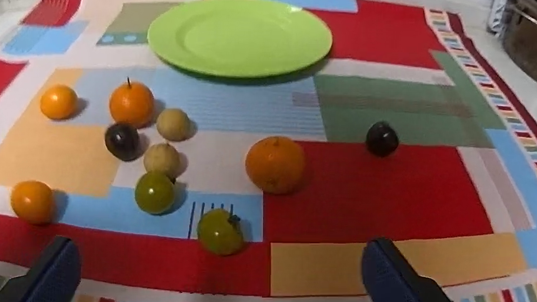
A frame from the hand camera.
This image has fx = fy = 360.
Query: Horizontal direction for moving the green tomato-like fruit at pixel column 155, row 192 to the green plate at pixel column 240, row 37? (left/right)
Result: Right.
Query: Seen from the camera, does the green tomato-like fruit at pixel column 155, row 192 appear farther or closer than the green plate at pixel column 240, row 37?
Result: Closer.
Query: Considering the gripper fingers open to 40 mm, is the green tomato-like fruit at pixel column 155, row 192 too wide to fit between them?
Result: No.
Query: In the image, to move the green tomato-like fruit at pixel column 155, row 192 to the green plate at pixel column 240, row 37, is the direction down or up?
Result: Up.
